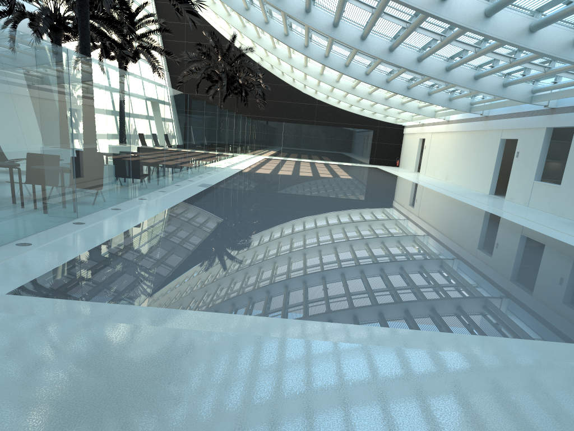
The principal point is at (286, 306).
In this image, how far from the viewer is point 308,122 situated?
39.4m

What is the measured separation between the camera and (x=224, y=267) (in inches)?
253

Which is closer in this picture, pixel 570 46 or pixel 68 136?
pixel 68 136

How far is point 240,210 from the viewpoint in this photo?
11.3m

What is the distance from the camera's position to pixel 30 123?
677cm

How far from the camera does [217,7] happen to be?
25.9 m

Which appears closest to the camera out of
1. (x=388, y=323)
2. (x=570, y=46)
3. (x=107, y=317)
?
(x=107, y=317)

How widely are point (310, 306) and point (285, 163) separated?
28.5 meters

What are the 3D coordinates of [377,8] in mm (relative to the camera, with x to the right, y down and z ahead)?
(2209, -7259, 11924)

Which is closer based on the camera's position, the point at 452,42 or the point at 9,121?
the point at 9,121

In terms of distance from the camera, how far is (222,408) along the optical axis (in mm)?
3069

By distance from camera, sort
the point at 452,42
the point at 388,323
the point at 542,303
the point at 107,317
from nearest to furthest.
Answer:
1. the point at 107,317
2. the point at 388,323
3. the point at 542,303
4. the point at 452,42

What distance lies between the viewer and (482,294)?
20.3 ft

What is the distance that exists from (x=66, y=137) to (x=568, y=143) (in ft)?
57.2

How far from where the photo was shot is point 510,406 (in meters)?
3.40

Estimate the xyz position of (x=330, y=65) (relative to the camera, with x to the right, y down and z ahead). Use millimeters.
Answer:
(1876, -10405, 21109)

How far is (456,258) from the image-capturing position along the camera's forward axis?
813cm

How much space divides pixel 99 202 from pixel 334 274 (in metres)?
5.32

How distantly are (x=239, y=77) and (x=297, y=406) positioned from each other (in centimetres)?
3533

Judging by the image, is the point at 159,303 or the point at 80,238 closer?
the point at 159,303

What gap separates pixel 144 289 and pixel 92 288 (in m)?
0.54

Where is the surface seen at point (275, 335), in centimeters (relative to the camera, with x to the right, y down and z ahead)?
(-10, 25, 431)

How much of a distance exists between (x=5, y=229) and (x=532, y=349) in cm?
640
